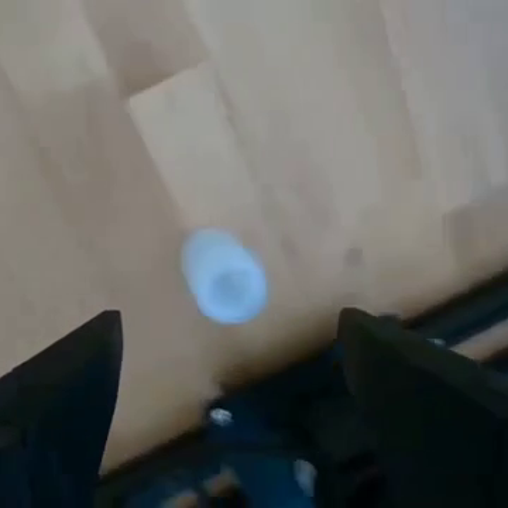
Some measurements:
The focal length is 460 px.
[request] What's the fingertip-to-target distance if the target is the white bottle?
[reply] Roughly 0.093 m
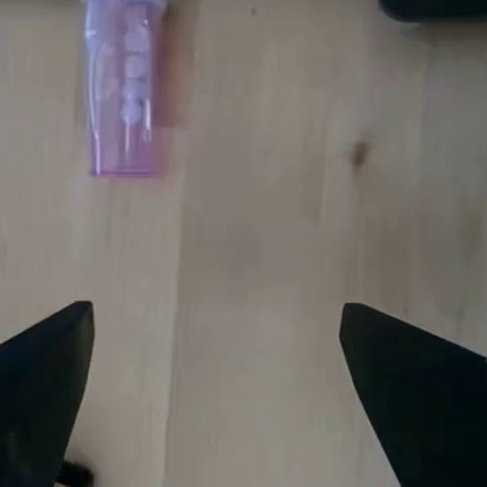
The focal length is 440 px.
[request] What's the fingertip-to-target distance if the target is the pink bottle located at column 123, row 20?
[reply] Roughly 0.101 m
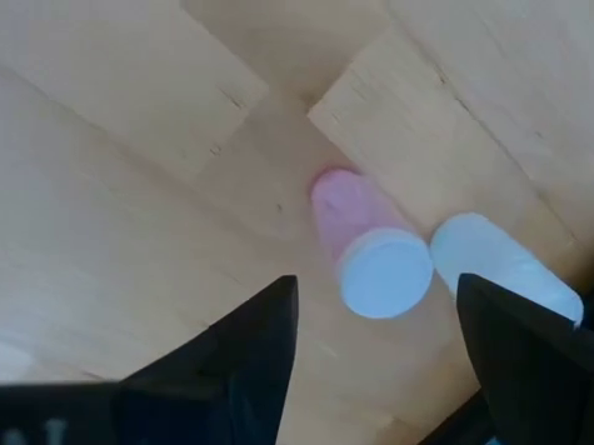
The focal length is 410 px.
[request] What's the fingertip-to-target distance if the target is the small pink bottle?
[reply] Roughly 0.011 m
